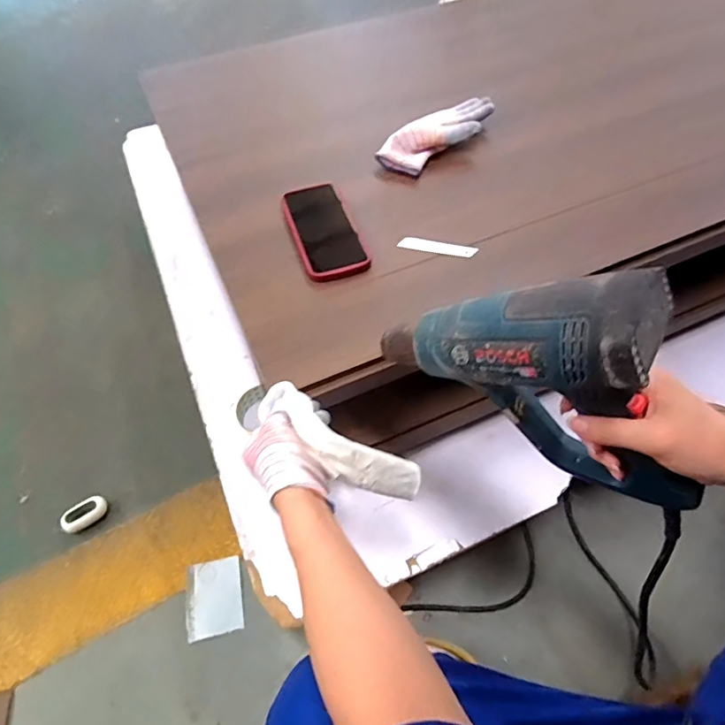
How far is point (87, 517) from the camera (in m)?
0.838
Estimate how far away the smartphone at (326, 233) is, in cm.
64.2
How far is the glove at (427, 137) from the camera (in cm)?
72.8
